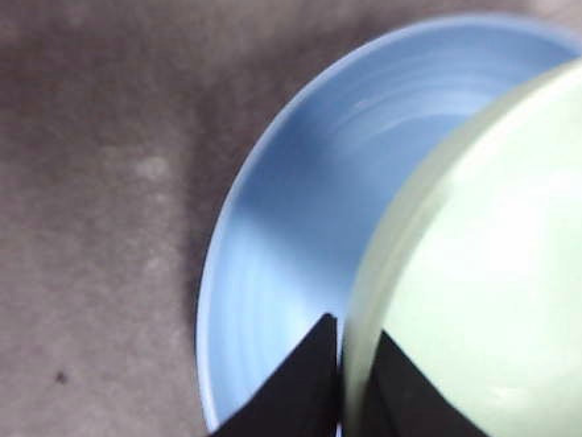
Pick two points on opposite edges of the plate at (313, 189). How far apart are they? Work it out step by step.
Physical size ≈ 14.4 cm
Edges: (197, 338), (495, 15)
Size in the image = √((495 − 197)² + (338 − 15)²) = 439 px
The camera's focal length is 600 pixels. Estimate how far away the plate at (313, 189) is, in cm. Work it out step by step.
Distance = focal length × physical size ÷ size in the image = 600 × 14.4 ÷ 439 = 19.7 cm
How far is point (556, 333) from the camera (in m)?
0.168
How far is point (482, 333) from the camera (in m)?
0.162
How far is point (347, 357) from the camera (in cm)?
9.9
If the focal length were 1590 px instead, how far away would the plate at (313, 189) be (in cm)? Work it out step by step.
Distance = focal length × physical size ÷ size in the image = 1590 × 14.4 ÷ 439 = 52.2 cm
